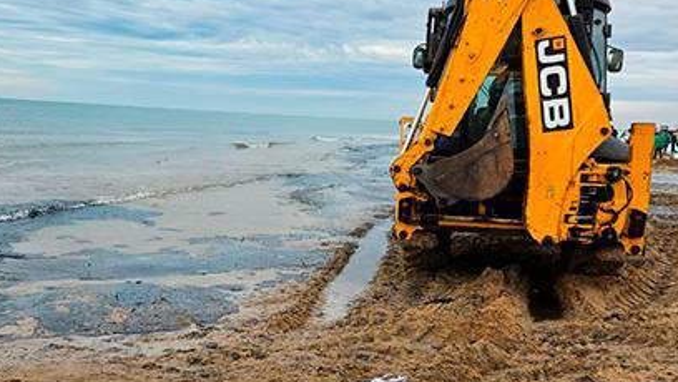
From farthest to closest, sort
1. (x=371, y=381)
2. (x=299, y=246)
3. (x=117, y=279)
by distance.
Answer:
(x=299, y=246)
(x=117, y=279)
(x=371, y=381)

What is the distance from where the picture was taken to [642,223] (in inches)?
261

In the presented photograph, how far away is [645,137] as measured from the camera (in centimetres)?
651

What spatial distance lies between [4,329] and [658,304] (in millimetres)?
5760

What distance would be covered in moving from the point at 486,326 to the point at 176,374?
93.6 inches

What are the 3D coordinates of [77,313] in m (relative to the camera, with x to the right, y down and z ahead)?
(-2.46, 1.14, 6.24)

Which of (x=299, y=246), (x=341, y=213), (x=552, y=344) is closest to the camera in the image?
(x=552, y=344)

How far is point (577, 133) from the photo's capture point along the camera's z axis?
246 inches

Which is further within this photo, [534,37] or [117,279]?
[117,279]

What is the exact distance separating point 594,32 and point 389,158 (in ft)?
92.8

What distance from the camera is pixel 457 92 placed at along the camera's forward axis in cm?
643

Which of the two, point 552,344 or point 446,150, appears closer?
point 552,344

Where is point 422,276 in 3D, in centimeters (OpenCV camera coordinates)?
(91, 95, 768)

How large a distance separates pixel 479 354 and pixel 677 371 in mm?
1178

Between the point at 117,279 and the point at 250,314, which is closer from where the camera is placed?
the point at 250,314

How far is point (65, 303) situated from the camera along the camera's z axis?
656cm

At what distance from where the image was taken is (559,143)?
6.25 metres

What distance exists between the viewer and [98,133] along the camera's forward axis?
5048 centimetres

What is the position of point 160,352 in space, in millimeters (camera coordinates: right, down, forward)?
(-1388, 1258, 5197)

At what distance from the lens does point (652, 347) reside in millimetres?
5031

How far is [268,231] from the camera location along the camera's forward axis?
37.7 feet

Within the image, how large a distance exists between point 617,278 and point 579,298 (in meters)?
0.77

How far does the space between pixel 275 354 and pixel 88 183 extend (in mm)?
14938
